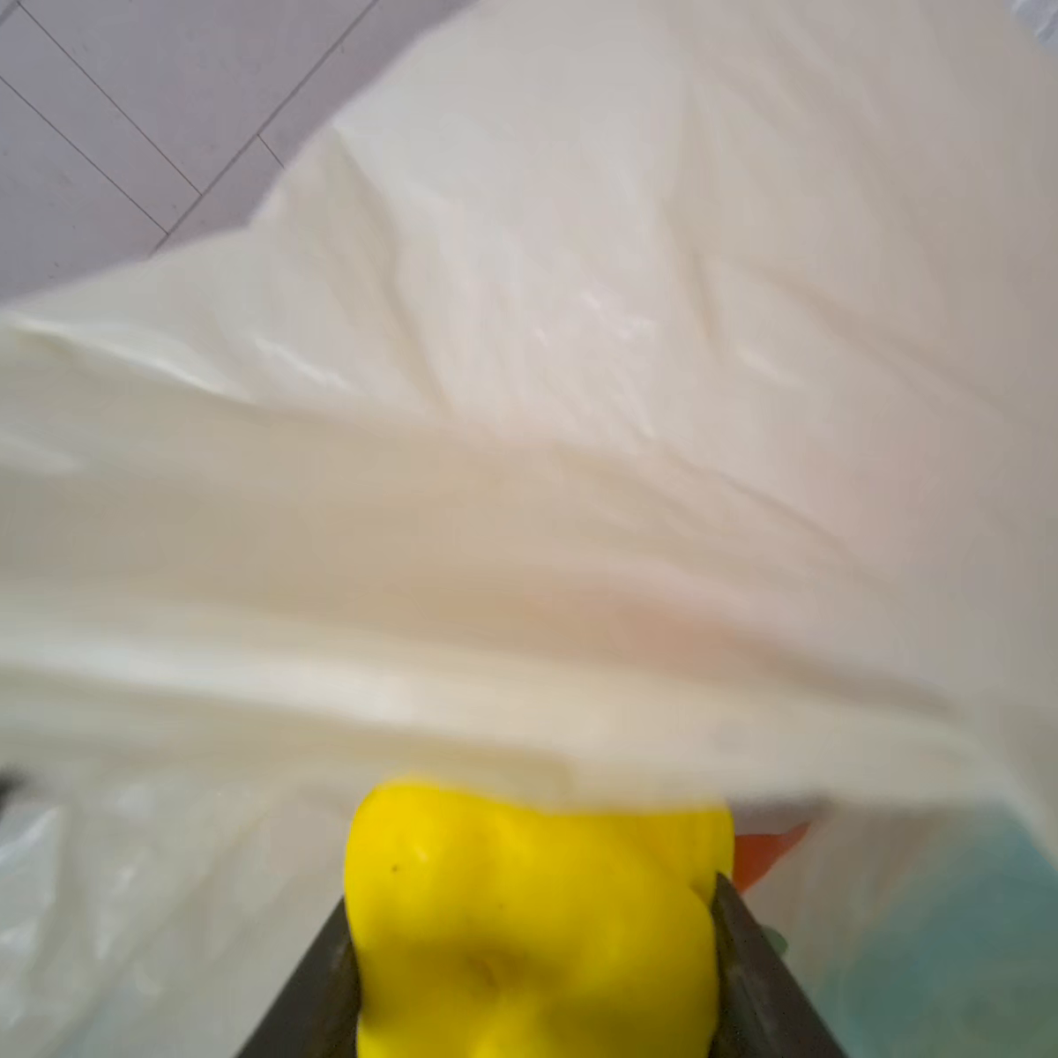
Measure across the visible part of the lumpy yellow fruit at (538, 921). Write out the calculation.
True size: about 4.6 cm
Opposite edges: (349, 921), (711, 921)
Size in pixels = 711 - 349 = 362 px
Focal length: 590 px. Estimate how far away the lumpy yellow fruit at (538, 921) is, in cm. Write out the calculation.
Distance = focal length * true size / size in pixels = 590 * 4.6 / 362 = 7.5 cm
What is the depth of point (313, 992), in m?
0.07
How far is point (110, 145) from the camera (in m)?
0.41
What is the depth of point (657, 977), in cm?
7.2
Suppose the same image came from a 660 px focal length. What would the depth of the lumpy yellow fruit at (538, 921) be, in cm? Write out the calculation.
Distance = focal length * true size / size in pixels = 660 * 4.6 / 362 = 8.4 cm
